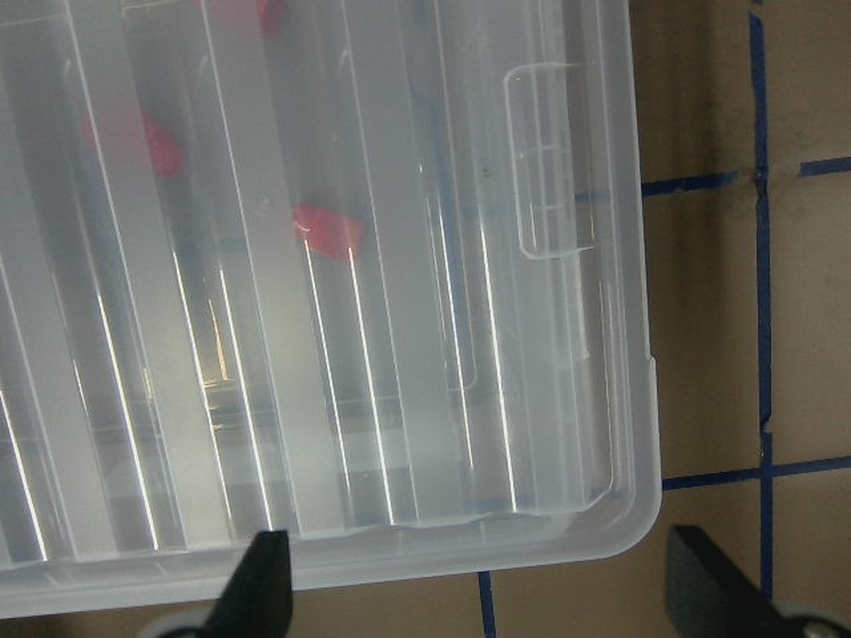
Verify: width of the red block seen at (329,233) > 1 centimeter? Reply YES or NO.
YES
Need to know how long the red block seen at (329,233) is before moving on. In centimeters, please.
I'd put the red block seen at (329,233) at 4.3 centimeters.
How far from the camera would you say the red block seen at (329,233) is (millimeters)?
Roughly 373 millimeters.
